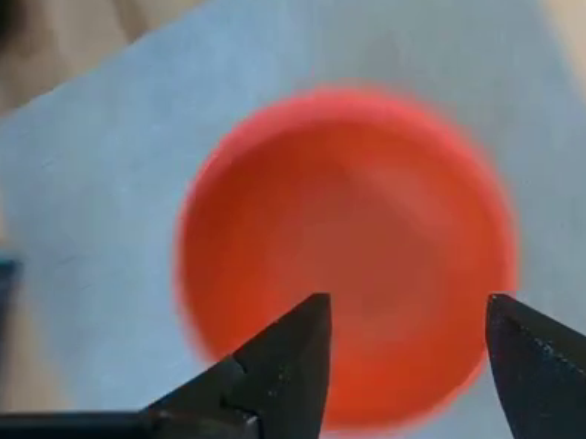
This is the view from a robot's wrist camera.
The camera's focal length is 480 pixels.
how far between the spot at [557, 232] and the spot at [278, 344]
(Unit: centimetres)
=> 21.3
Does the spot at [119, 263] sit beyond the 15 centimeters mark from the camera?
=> yes
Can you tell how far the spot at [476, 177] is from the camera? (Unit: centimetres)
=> 20.0
